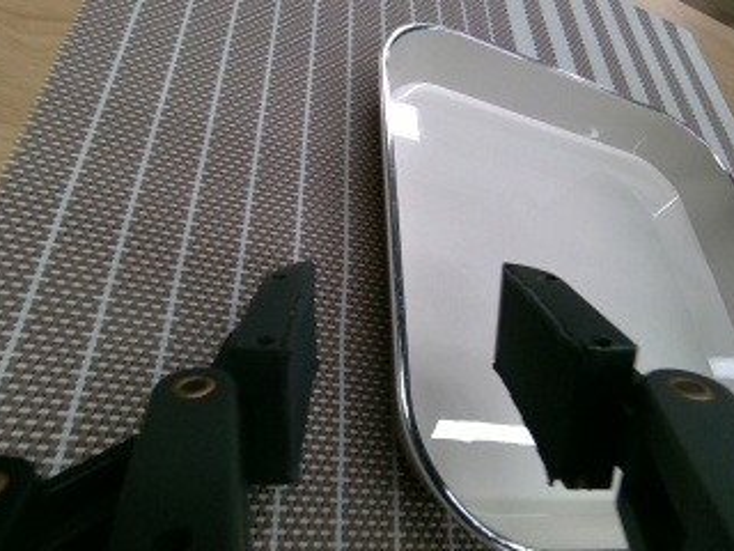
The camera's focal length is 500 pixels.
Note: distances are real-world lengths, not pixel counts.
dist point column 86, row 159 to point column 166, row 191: 0.7 in
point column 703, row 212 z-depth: 7.6 in
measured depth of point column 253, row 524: 3.4 in
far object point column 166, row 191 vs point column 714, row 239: point column 714, row 239
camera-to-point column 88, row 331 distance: 3.7 in
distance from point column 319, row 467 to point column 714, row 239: 6.9 in
